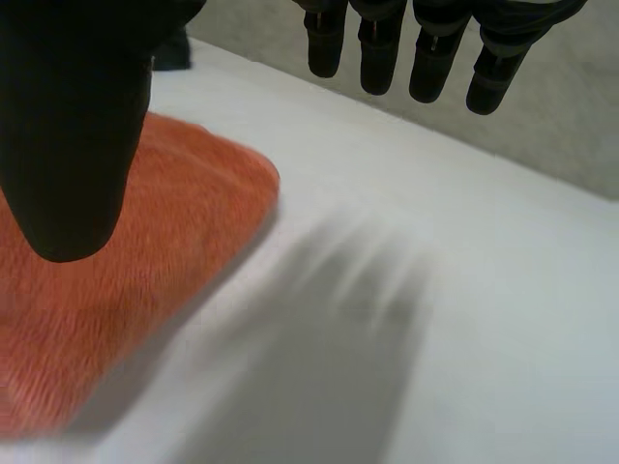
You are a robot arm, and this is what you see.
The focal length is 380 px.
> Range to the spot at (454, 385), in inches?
7.6 in.
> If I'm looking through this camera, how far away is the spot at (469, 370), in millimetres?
204 mm.
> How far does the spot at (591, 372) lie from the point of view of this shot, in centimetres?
22.9 cm.
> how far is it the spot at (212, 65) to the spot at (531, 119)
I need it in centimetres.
51.6 cm.
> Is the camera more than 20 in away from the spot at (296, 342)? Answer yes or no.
No.
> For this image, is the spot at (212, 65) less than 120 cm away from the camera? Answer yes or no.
Yes.
